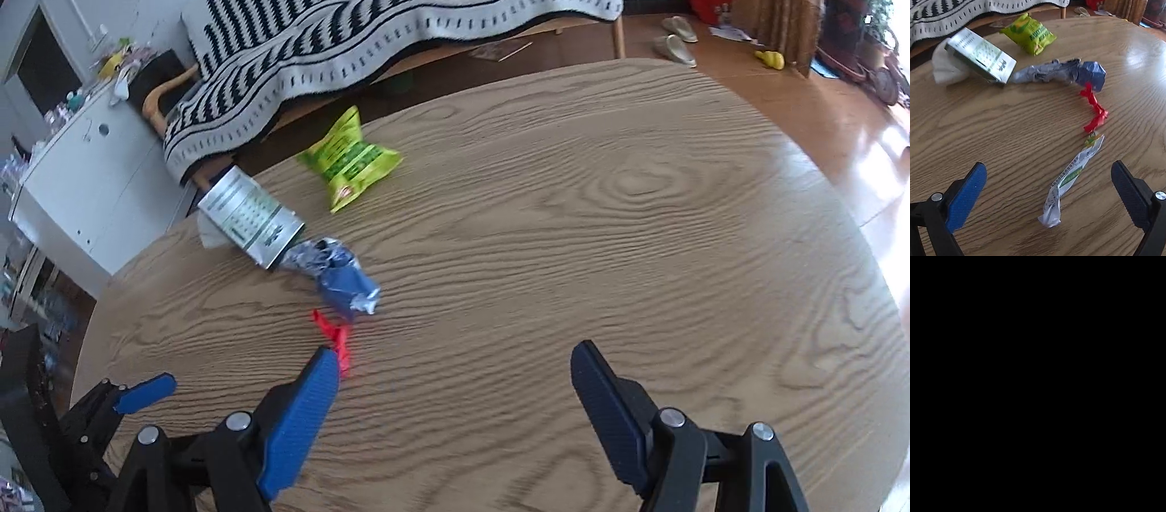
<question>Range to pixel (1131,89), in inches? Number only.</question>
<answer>8.7</answer>
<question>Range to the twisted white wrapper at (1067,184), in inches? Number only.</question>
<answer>5.3</answer>
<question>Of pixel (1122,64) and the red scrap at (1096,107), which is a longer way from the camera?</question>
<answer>pixel (1122,64)</answer>
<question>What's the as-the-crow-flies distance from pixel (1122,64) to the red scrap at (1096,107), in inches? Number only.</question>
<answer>5.6</answer>
